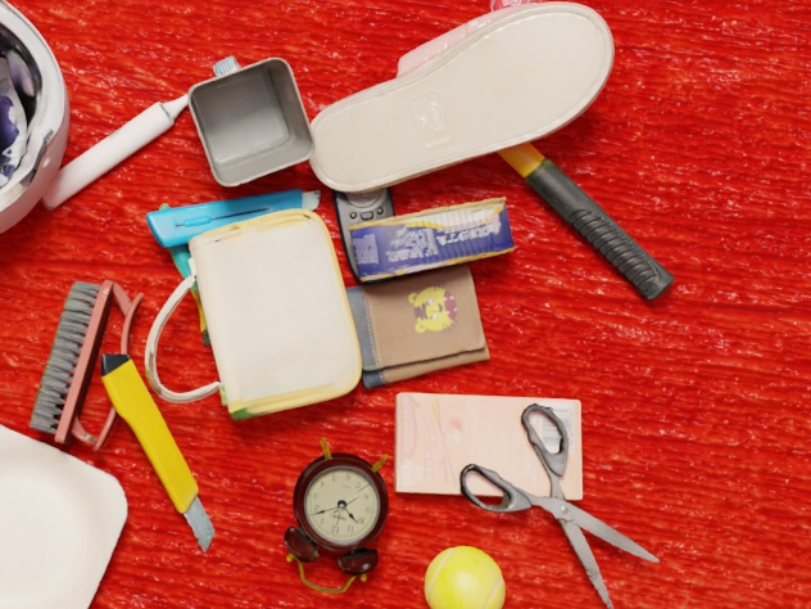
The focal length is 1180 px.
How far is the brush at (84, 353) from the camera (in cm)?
101.8
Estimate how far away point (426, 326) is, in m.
1.01
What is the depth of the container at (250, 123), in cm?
102.4
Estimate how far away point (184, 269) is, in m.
1.03
